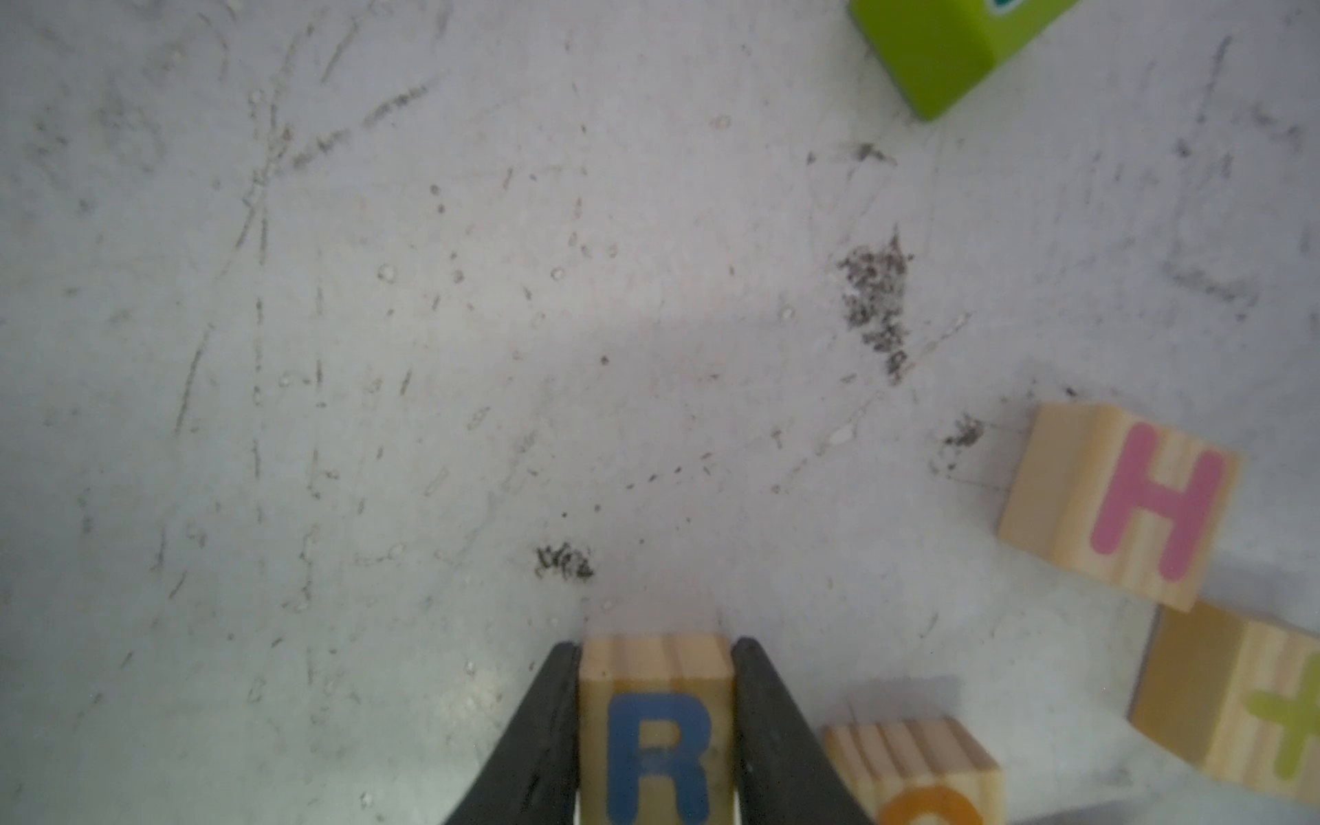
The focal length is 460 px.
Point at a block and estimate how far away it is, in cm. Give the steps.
Position in the image: (1120, 493)
Edge pixels: (1091, 575), (1147, 421)
Apparent size = √((1147 - 1091)² + (575 - 421)²) = 164 px
Physical size ≈ 2.9 cm
Depth = focal length · physical size / apparent size = 460 · 2.9 / 164 = 8.1 cm
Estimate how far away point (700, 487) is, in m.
0.10
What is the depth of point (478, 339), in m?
0.10
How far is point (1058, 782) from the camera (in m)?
0.10
